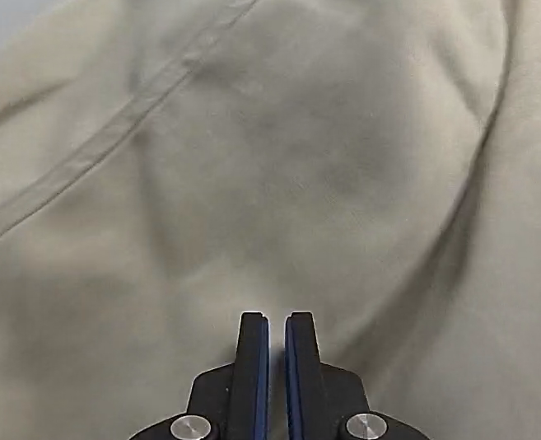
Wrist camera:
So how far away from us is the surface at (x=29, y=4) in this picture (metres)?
Approximately 0.355m.
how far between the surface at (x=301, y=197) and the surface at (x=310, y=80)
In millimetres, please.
Approximately 34mm.
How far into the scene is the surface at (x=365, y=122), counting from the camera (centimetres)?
Approximately 14.0cm.
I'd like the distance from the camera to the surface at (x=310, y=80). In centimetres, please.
Approximately 14.4cm.
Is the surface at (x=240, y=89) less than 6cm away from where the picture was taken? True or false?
False.
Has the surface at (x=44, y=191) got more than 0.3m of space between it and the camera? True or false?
False.
